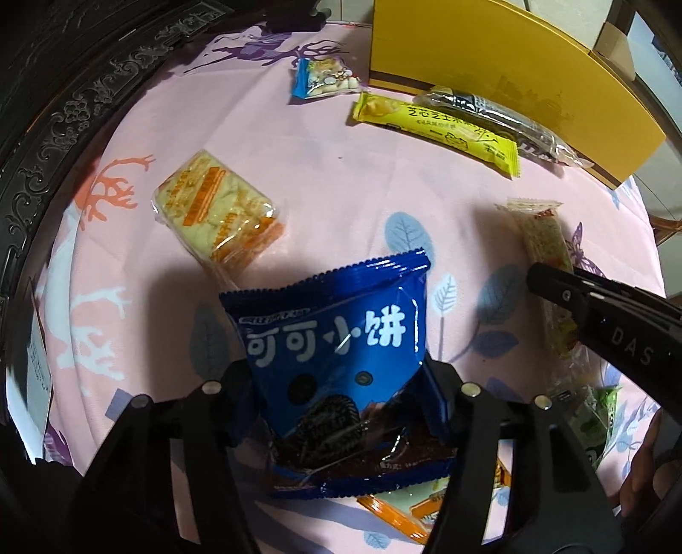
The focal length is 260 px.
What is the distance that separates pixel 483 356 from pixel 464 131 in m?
0.156

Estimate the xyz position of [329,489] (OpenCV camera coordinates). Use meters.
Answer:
(-0.004, 0.083, 0.074)

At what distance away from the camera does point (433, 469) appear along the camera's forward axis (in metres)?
0.077

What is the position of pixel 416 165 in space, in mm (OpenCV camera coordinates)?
(53, -75, 170)

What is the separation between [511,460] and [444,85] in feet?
0.960

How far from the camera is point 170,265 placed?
0.144m

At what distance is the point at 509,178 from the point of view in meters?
0.169

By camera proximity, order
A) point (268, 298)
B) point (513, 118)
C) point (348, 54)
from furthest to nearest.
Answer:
point (348, 54), point (513, 118), point (268, 298)

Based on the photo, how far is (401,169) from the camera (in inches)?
6.64

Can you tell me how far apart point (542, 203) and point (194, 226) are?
0.223 metres

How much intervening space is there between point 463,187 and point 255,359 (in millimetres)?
167

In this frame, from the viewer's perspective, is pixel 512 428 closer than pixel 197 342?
Yes

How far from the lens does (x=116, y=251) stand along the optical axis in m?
0.146

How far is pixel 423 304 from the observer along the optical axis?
0.104 meters

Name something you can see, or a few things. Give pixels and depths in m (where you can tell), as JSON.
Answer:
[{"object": "orange-and-cream cracker pack", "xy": [218, 213], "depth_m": 0.123}, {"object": "orange packet", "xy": [409, 512]}, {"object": "blue cookie bag", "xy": [341, 341], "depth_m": 0.092}]

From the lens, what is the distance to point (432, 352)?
12.7 cm

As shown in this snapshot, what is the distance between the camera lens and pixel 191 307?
5.31 inches

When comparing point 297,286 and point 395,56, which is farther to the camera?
point 395,56
